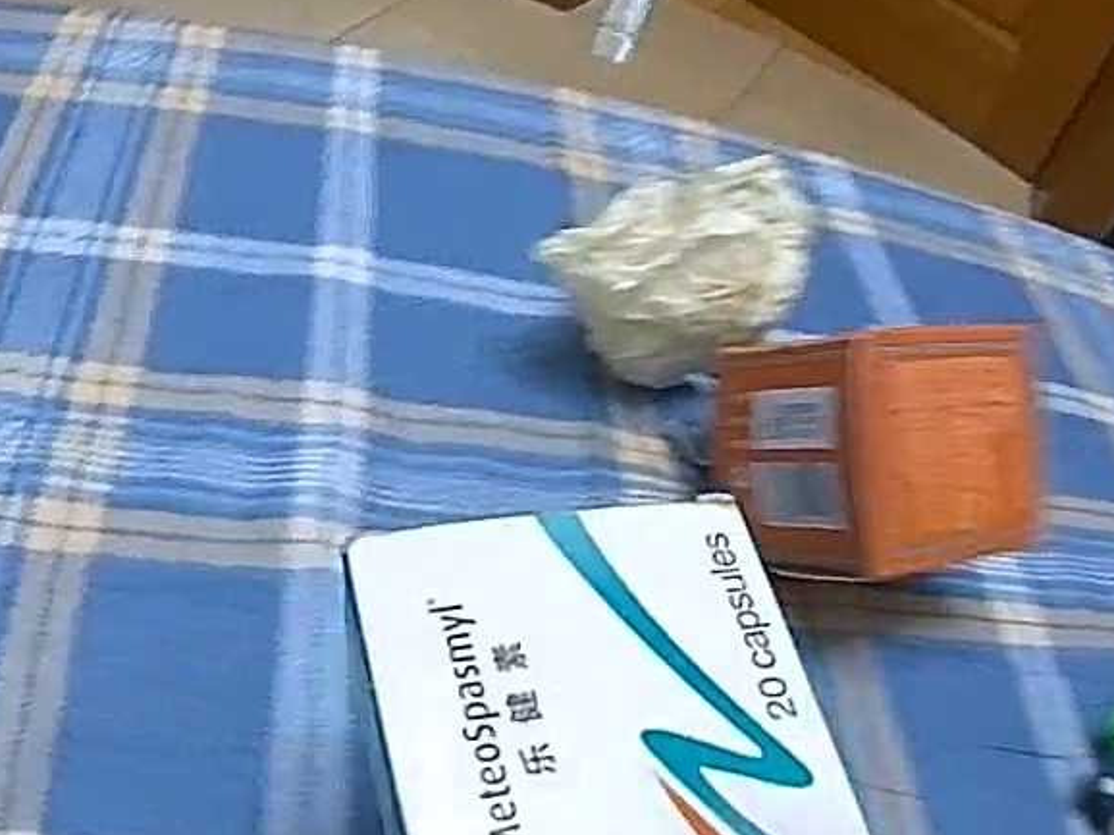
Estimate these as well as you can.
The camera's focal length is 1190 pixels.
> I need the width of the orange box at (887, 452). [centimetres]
4.3
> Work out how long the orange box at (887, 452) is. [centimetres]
6.3
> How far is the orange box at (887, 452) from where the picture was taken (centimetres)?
20.4
